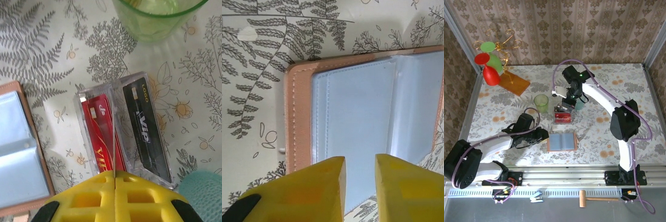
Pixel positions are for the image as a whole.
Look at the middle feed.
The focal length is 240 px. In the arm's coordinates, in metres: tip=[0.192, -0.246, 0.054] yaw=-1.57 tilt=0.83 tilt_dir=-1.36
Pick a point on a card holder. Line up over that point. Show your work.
Card holder: at (366, 103)
Where the gripper would land: (310, 137)
Offset right in the picture ≈ 0.037 m
Offset up in the picture ≈ 0.007 m
Picture right, in the arm's axes = (cos(yaw), sin(yaw)) = (cos(-1.57), sin(-1.57)) = (0.001, -1.000)
Picture up, in the arm's axes = (-sin(yaw), cos(yaw)) = (1.000, 0.001)
Move = offset right · picture right + offset up · picture up = 0.037 · (0.001, -1.000) + 0.007 · (1.000, 0.001) = (0.007, -0.037) m
New position = tip + move = (0.192, -0.246) + (0.007, -0.037) = (0.199, -0.283) m
Distance to move = √(0.007² + (-0.037)²) = 0.038 m
Already lined up (within 0.02 m)? 0.038 ≥ 0.02, so no
